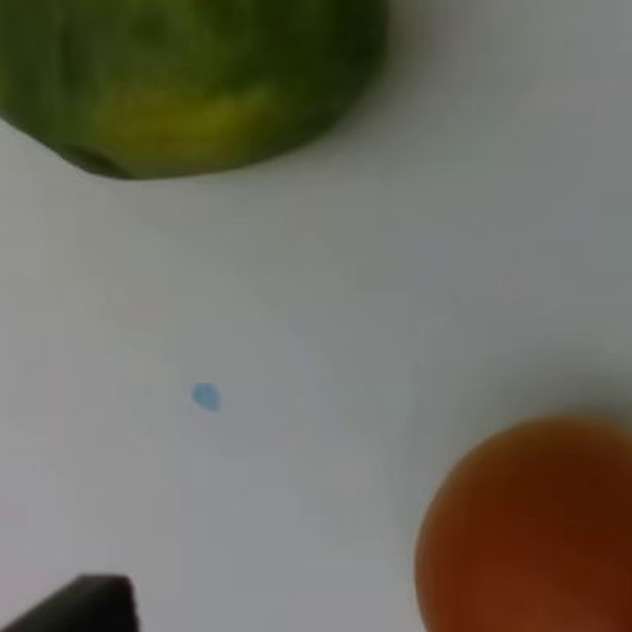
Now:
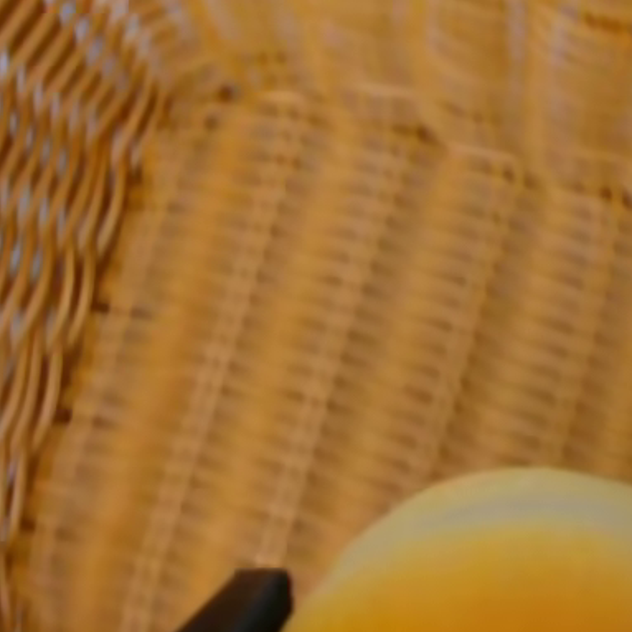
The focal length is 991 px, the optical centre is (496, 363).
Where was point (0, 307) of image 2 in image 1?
out of view
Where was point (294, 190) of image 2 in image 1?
out of view
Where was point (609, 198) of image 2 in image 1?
out of view
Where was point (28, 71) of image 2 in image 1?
out of view
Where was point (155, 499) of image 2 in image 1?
out of view
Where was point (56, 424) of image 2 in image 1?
out of view
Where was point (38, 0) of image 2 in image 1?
out of view
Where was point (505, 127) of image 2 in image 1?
out of view
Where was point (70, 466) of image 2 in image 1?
out of view
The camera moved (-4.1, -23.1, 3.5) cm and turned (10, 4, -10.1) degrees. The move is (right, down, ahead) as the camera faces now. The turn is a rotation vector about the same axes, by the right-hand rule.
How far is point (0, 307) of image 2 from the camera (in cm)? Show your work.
Match in image 1: out of view, so can't triangulate
Estimated depth ≈ 19.8 cm
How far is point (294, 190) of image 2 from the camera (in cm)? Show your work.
Match in image 1: out of view, so can't triangulate
Estimated depth ≈ 21.8 cm
